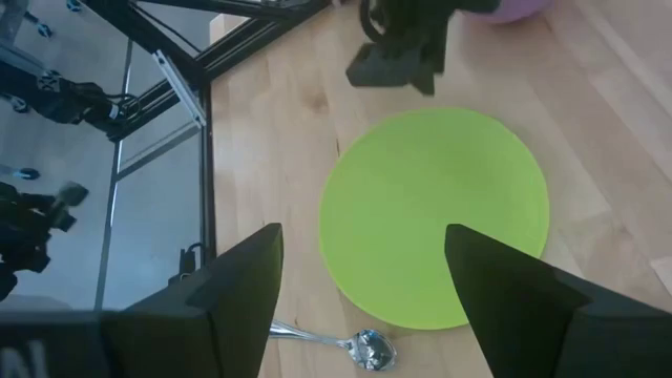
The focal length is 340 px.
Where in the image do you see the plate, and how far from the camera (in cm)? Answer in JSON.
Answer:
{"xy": [436, 214], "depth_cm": 37.8}

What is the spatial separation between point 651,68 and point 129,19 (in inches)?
27.66

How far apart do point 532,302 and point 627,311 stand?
0.015m

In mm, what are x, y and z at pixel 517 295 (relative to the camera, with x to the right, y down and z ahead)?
(39, 22, 72)

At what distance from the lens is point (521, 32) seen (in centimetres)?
41.2

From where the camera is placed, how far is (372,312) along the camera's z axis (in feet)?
1.183

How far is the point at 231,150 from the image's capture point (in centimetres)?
58.2

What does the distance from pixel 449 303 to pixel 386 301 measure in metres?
0.064

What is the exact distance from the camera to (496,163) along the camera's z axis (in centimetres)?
35.8

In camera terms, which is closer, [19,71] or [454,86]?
[454,86]

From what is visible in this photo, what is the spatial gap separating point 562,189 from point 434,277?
152mm

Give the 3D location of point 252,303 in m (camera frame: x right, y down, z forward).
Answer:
(-0.020, 0.027, 0.082)

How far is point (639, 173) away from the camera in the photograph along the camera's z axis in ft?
1.008

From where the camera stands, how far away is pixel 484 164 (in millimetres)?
366

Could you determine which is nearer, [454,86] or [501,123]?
[501,123]

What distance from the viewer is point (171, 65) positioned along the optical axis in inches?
24.24

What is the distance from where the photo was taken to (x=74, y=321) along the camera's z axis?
0.034 m
